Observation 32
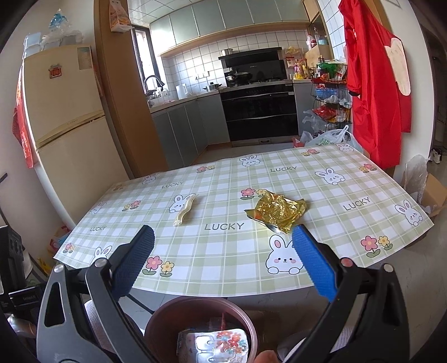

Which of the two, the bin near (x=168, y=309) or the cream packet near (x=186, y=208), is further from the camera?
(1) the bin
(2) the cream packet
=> 2
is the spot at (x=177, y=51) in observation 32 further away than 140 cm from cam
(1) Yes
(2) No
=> 1
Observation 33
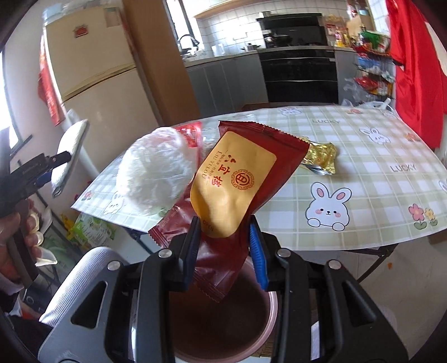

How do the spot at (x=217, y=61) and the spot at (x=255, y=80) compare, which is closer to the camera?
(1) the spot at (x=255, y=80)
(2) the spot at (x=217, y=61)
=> 2
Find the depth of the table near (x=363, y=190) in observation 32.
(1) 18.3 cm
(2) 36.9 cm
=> 2
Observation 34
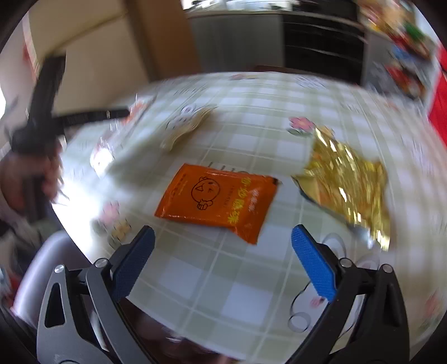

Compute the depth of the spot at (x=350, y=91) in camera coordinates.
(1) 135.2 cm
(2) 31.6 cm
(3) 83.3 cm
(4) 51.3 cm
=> 2
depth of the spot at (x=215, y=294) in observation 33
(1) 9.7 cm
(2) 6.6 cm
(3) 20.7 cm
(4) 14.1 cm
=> 1
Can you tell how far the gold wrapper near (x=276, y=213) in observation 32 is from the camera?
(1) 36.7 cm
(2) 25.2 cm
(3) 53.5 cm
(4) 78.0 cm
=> 1
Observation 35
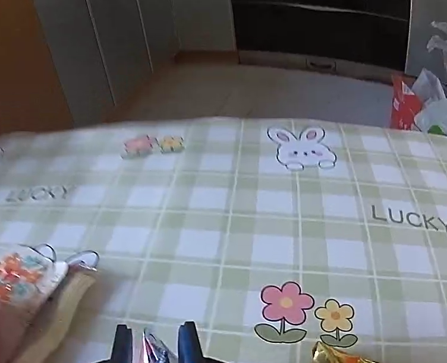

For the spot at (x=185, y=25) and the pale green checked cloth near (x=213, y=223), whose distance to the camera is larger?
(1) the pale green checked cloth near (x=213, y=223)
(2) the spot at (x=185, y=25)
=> 2
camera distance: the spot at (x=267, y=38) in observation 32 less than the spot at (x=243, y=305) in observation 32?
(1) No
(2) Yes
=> 1
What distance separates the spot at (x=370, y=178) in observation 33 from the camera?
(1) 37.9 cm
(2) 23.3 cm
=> 2
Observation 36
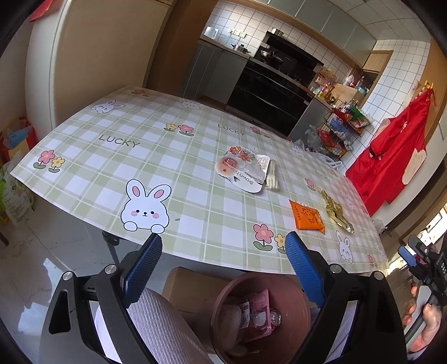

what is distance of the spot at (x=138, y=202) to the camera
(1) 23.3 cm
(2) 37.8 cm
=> 1
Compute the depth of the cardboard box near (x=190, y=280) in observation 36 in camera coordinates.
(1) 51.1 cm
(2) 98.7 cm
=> 1
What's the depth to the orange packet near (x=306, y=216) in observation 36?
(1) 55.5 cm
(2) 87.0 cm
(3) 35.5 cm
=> 3
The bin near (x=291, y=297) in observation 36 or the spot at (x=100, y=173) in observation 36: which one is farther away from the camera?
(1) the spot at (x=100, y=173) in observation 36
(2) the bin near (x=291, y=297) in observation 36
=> 2
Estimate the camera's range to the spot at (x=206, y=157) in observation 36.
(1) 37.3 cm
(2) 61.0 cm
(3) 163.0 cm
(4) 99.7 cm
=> 1
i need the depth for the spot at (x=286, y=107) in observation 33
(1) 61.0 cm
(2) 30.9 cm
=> 1
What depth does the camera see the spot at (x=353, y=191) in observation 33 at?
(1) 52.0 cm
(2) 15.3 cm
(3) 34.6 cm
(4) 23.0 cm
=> 4
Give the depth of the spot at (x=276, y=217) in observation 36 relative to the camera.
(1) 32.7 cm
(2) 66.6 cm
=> 1
